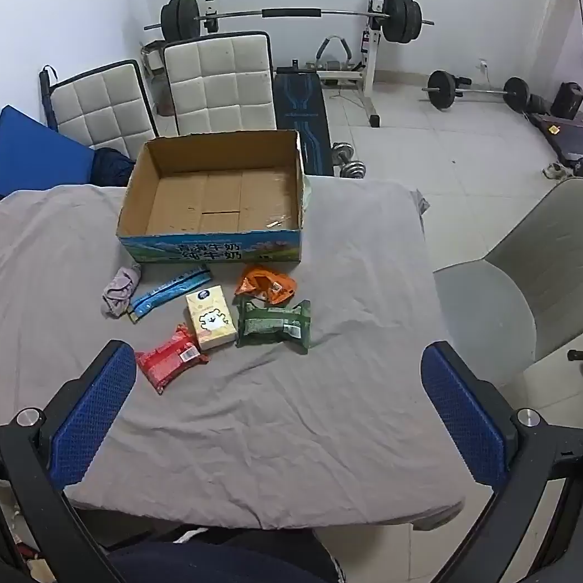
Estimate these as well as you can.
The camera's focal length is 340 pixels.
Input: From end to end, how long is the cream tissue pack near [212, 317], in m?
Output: 0.097 m.
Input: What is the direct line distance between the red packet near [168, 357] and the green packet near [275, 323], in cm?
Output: 18.2 cm.
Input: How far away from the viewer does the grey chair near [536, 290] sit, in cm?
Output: 80.4 cm.
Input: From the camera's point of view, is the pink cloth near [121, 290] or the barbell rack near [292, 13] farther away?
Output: The barbell rack.
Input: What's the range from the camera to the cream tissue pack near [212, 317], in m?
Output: 0.527 m.
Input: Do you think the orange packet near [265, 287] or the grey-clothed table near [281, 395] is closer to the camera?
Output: The grey-clothed table.
